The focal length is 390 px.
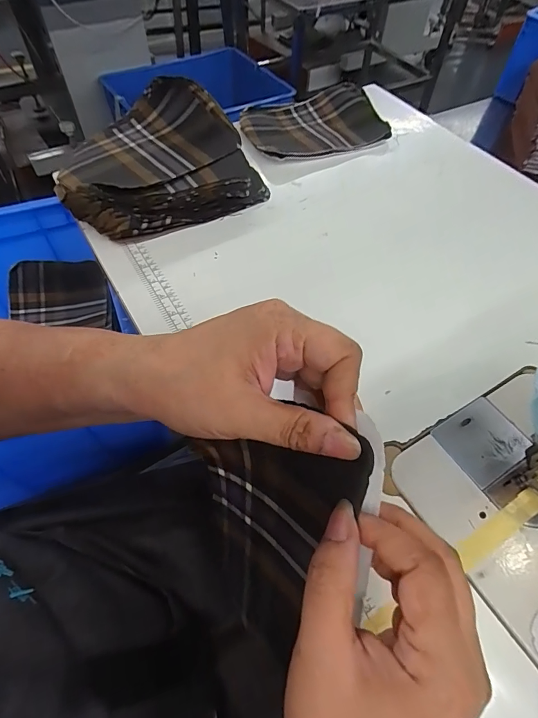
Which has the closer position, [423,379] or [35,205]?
[423,379]

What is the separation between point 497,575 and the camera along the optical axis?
0.254 metres

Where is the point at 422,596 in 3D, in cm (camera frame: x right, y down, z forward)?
(6.1, 9.5, 15.2)

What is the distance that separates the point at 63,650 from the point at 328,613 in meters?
0.145

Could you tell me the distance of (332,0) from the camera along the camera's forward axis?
4.487ft

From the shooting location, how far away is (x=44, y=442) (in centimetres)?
45.2

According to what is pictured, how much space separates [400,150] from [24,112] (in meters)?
2.209

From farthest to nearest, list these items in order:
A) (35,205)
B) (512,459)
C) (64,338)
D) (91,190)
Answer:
(35,205) → (91,190) → (512,459) → (64,338)

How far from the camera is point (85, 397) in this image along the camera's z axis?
0.669ft

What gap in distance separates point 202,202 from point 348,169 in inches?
8.70

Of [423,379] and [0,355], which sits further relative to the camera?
[423,379]

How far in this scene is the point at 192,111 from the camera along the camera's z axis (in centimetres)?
50.0

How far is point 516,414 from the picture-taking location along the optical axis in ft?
1.073

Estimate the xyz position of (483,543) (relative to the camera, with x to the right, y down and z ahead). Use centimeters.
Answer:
(14.9, 12.9, 26.6)

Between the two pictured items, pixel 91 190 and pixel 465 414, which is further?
pixel 91 190

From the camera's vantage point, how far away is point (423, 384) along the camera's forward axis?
0.339 m

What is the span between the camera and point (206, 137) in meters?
0.494

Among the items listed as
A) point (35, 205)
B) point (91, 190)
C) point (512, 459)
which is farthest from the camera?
point (35, 205)

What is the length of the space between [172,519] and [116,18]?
162.6 centimetres

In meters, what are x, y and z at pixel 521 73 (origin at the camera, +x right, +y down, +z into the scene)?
(0.690, -0.776, 1.106)

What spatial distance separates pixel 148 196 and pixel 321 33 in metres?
2.469

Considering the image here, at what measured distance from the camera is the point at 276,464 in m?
0.233

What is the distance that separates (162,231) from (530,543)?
17.26 inches
